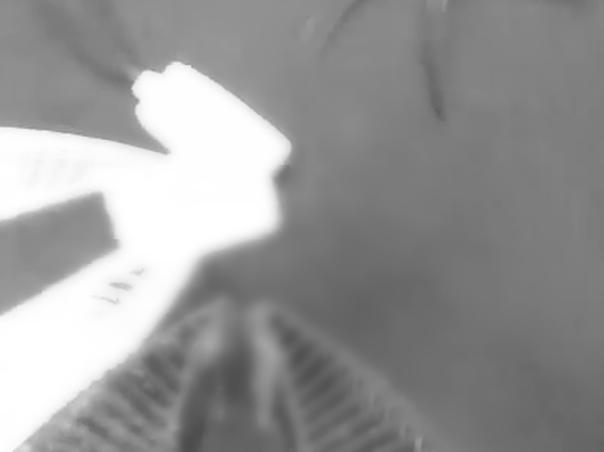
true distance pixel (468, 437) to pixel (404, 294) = 6.1 cm.
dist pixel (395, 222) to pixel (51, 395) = 18.5 cm.
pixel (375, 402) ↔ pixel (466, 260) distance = 20.0 cm.
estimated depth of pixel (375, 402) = 10.3 cm.
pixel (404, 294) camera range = 28.9 cm.
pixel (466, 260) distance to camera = 29.4 cm.
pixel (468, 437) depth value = 28.3 cm.
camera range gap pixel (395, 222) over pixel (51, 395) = 16.0 cm.
